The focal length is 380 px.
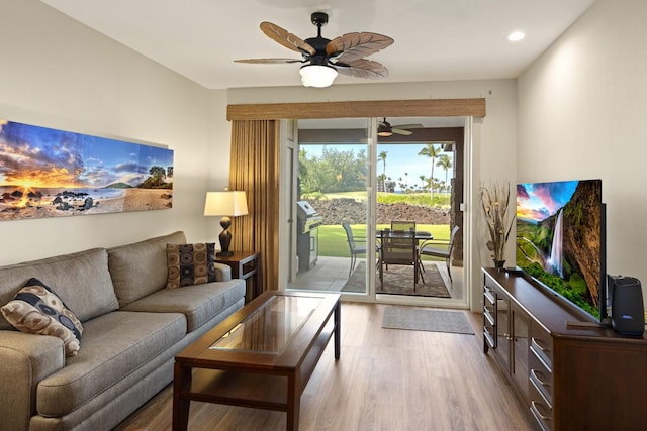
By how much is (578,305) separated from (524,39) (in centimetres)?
230

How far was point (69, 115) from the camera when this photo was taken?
2.87m

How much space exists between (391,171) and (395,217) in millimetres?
822

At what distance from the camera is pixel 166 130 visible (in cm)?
408

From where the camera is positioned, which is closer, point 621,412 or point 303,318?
point 621,412

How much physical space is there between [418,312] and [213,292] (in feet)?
7.76

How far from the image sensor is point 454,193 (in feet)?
22.7

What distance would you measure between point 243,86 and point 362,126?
1579 millimetres

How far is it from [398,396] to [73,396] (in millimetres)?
1877

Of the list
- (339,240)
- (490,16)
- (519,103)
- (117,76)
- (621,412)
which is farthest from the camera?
(339,240)

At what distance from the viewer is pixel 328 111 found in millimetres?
4543

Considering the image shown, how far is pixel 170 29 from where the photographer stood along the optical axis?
309 centimetres

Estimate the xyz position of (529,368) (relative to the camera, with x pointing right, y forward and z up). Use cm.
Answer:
(120, 218, -89)

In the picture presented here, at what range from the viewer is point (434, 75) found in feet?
13.6

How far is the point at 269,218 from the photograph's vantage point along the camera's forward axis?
4.72 metres

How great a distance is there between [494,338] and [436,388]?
652 millimetres

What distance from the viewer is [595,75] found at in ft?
8.39

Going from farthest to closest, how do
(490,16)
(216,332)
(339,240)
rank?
(339,240)
(490,16)
(216,332)

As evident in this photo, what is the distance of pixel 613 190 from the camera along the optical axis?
2.35 meters

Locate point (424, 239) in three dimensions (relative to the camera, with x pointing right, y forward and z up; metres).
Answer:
(1.47, 5.47, -0.35)

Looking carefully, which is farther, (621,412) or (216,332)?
(216,332)

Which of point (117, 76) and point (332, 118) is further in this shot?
point (332, 118)

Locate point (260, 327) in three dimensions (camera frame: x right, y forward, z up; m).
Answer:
(-0.41, 2.44, -0.73)
